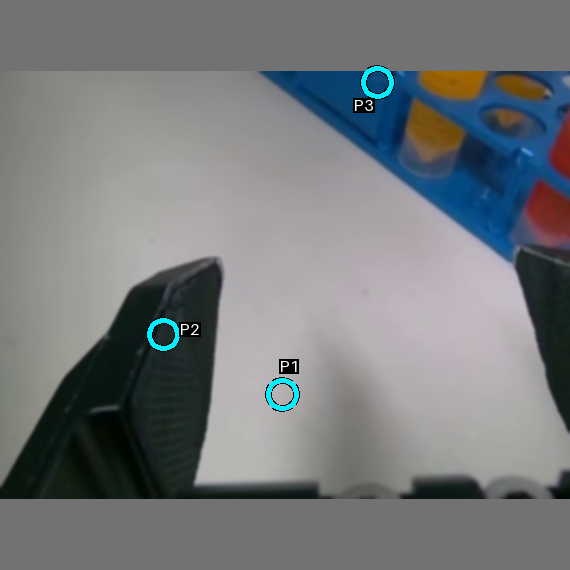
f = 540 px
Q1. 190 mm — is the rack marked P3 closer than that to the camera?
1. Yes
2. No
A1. 2. No

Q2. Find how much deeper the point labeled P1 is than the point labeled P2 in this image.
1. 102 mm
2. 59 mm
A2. 1. 102 mm

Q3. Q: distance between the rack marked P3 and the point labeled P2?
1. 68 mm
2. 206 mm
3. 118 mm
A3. 2. 206 mm

